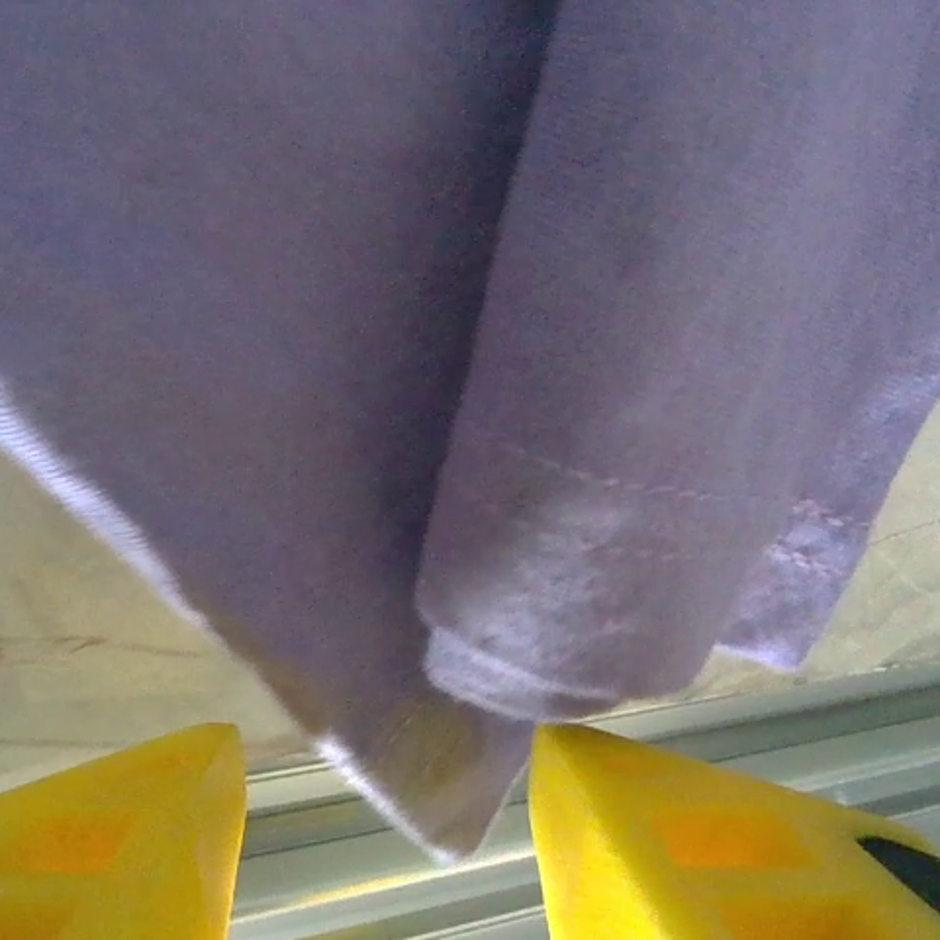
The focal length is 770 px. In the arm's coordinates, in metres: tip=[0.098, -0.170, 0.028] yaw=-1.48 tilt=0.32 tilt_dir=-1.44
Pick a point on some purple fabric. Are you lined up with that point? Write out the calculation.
Purple fabric: at (220, 249)
Where the gripper would land: (371, 729)
Offset right in the picture ≈ -0.013 m
Offset up in the picture ≈ 0.059 m
Picture right, in the arm's axes = (cos(yaw), sin(yaw)) = (cos(-1.48), sin(-1.48)) = (0.091, -0.996)
Picture up, in the arm's axes = (-sin(yaw), cos(yaw)) = (0.996, 0.091)
Move = offset right × picture right + offset up × picture up = -0.013 × (0.091, -0.996) + 0.059 × (0.996, 0.091) = (0.058, 0.018) m
New position = tip + move = (0.098, -0.170) + (0.058, 0.018) = (0.156, -0.152) m
Length of the move = √(0.058² + 0.018²) = 0.061 m
Lined up (within 0.02 m)? 0.061 ≥ 0.02, so no
